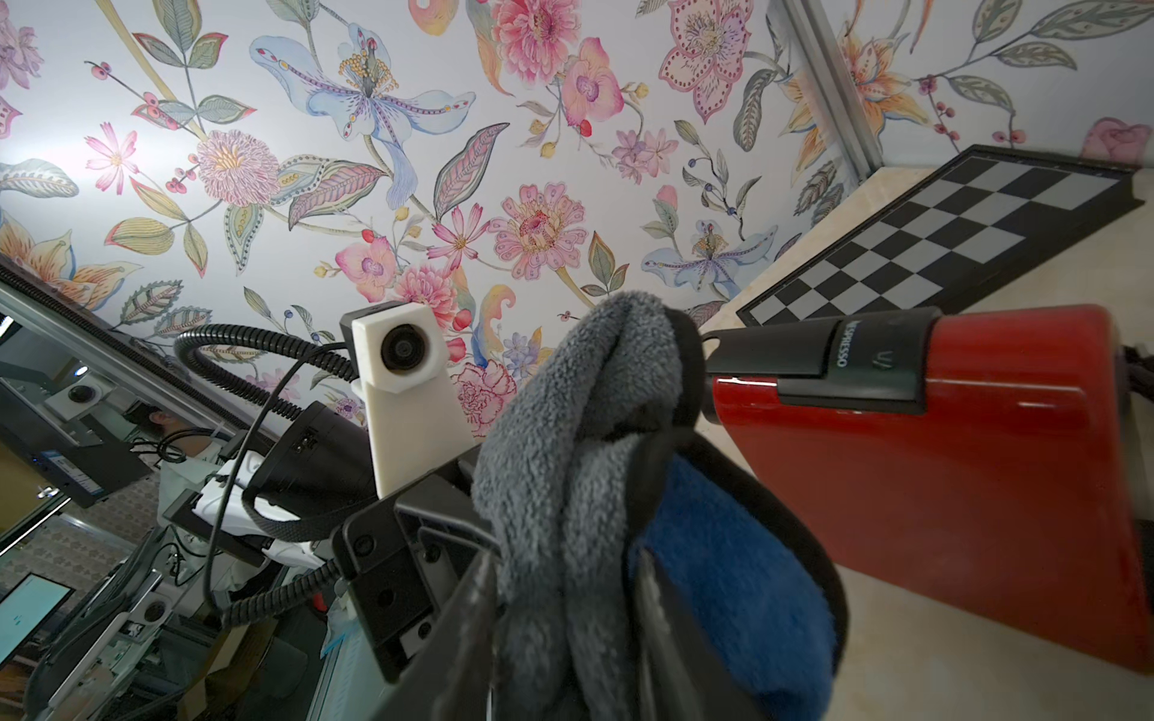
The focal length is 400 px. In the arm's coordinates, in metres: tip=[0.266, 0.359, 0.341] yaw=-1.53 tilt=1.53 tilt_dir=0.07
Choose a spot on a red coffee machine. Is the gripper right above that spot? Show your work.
Red coffee machine: pixel (937, 436)
Spot straight below the gripper: (566, 575)
Error right in the image ≈ 0.114 m
Error up in the image ≈ 0.095 m
Image right, in the arm's axes = (cos(yaw), sin(yaw)) = (cos(-1.53), sin(-1.53)) = (0.041, -0.999)
Image up, in the arm's axes = (-sin(yaw), cos(yaw)) = (0.999, 0.041)
Move = error right × image right + error up × image up = 0.114 × (0.041, -0.999) + 0.095 × (0.999, 0.041) = (0.100, -0.110) m
Goal = tip + move = (0.266, 0.359) + (0.100, -0.110) = (0.366, 0.249) m
Length of the move = √(0.100² + (-0.110)²) = 0.149 m
Lined up (within 0.02 m)? 0.149 ≥ 0.02, so no
